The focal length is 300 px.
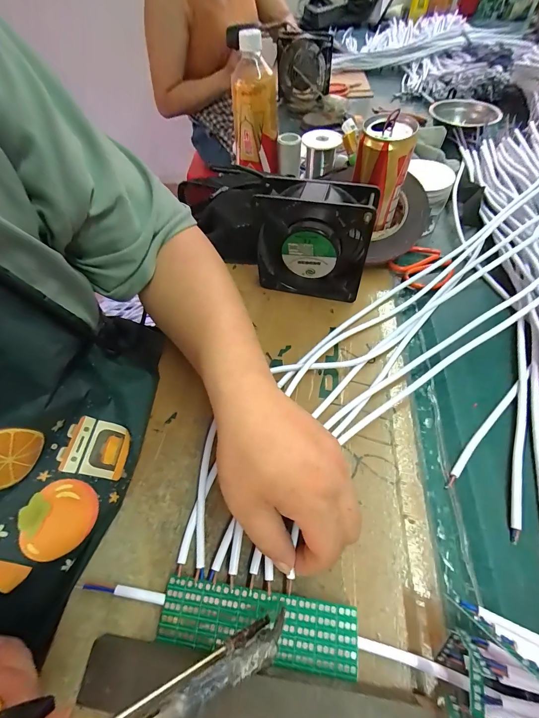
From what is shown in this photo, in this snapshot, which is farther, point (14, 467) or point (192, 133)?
point (192, 133)

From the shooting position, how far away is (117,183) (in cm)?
22.7

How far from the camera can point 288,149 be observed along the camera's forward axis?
50.9 centimetres

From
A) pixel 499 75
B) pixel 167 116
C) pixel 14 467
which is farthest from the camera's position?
pixel 167 116

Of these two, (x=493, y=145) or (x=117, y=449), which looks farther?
(x=493, y=145)

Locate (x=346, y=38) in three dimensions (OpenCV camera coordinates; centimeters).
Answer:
(26.6, -111.1, 105.6)

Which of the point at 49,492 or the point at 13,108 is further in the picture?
the point at 49,492

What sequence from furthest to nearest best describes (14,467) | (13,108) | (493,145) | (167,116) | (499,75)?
(167,116)
(499,75)
(493,145)
(14,467)
(13,108)

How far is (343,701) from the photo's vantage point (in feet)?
0.561

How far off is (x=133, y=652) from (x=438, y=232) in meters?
0.562

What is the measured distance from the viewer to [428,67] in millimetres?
796

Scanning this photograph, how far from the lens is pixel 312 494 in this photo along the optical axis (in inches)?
6.80

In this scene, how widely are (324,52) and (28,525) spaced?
939mm

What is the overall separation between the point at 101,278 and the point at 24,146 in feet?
0.328

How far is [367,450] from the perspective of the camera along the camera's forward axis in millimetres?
267

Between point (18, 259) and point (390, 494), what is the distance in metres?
0.308

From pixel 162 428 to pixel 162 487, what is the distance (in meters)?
0.055

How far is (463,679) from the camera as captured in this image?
17.8 centimetres

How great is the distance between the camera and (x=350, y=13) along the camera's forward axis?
105.4 cm

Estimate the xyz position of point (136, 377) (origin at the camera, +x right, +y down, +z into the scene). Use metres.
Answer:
(-0.131, 0.018, 0.299)

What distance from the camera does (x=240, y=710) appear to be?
172mm

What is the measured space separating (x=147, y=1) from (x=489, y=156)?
104.0 centimetres

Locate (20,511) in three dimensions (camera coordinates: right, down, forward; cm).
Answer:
(-16.7, 10.2, 20.4)
